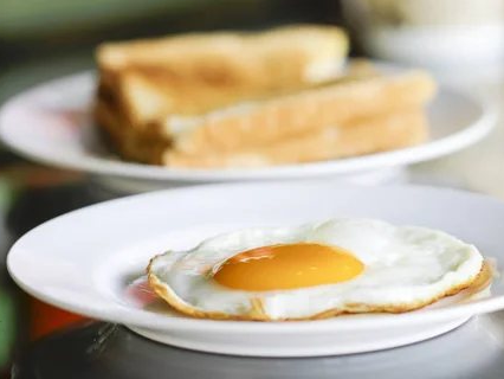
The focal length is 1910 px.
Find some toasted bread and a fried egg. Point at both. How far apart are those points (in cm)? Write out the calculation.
Toasted bread: pixel (277, 122), depth: about 83.4 cm
Fried egg: pixel (315, 271), depth: about 60.9 cm
Offset in the image plane: about 5.4 cm
Depth offset = 83.4 - 60.9 = 22.5 cm
Total distance = sqrt(offset in the image plane^2 + depth offset^2) = sqrt(5.4^2 + 22.5^2) = 23.1 cm
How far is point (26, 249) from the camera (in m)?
0.640
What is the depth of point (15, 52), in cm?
118.5
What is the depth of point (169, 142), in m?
0.818
